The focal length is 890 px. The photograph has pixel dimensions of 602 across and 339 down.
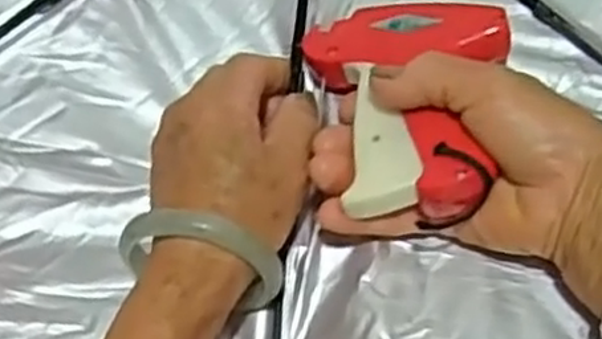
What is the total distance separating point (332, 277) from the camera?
404mm

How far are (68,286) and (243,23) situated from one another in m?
0.162

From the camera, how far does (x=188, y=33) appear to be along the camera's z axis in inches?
18.50

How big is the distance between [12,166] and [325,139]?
154 mm

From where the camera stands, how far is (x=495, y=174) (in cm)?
36.8

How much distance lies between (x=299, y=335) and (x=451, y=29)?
0.159 m

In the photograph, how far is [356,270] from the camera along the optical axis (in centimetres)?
40.2

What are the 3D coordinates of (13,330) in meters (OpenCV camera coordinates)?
(-0.124, 0.070, 0.396)

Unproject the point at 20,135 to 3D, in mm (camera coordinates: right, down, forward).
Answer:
(-136, -16, 446)

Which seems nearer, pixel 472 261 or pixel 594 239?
pixel 594 239

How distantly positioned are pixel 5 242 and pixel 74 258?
0.109 ft

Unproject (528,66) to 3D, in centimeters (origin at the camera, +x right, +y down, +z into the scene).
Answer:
(11.3, -5.1, 43.6)

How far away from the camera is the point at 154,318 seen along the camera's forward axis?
340mm

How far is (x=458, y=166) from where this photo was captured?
369 mm

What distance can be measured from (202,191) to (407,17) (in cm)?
13.9

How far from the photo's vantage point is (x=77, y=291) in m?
0.409

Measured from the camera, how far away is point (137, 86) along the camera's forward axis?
1.505 feet

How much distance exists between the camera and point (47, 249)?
0.421m
